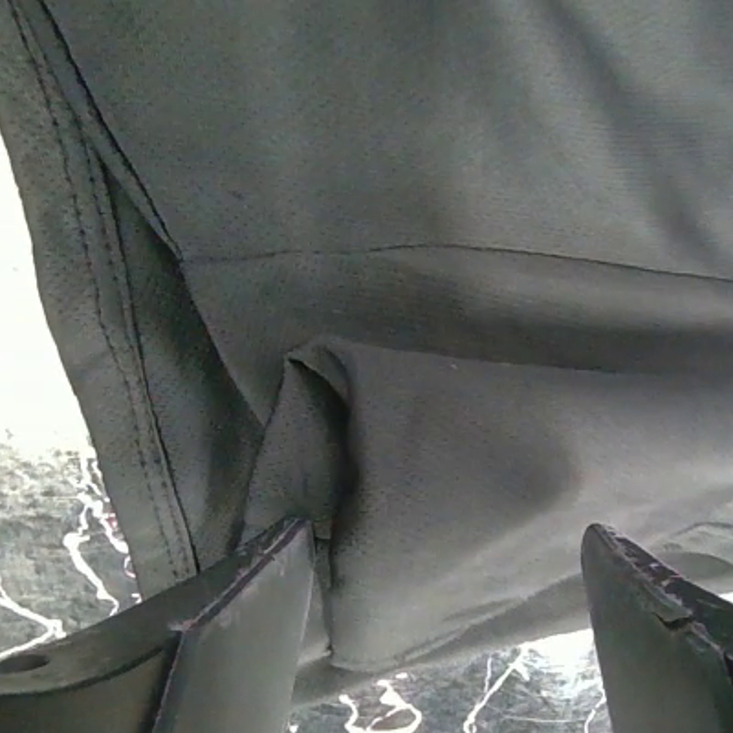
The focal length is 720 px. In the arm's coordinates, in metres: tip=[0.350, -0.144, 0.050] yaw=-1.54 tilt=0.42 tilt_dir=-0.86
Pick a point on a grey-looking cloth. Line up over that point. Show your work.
Grey-looking cloth: at (451, 283)
Going straight down, the gripper lands at: (447, 536)
Gap right in the picture ≈ 0.012 m
Gap up in the picture ≈ 0.041 m
Picture right, in the arm's axes = (cos(yaw), sin(yaw)) = (cos(-1.54), sin(-1.54)) = (0.031, -1.000)
Picture up, in the arm's axes = (-sin(yaw), cos(yaw)) = (1.000, 0.031)
Move = gap right × picture right + gap up × picture up = 0.012 × (0.031, -1.000) + 0.041 × (1.000, 0.031) = (0.041, -0.011) m
Target = tip + move = (0.350, -0.144) + (0.041, -0.011) = (0.391, -0.155) m
Length of the move = √(0.041² + (-0.011)²) = 0.042 m
Lined up already (within 0.02 m)? 0.042 ≥ 0.02, so no
